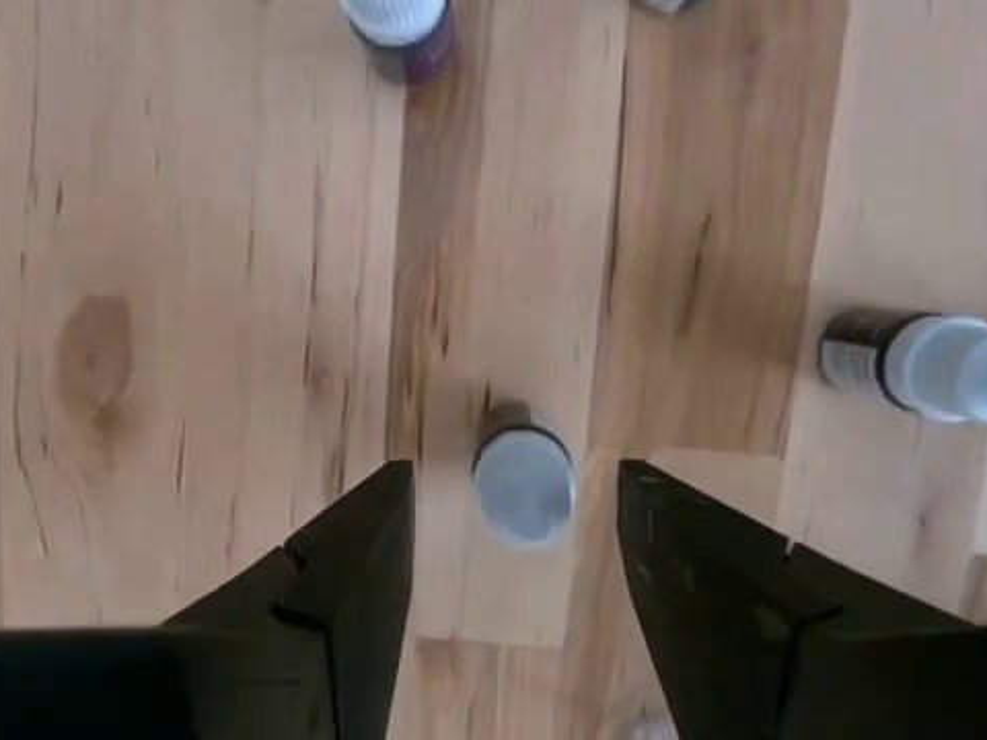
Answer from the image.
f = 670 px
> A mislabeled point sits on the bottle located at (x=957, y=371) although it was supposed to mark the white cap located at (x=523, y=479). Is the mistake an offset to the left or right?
right
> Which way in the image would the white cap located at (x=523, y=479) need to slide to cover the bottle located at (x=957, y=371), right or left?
right
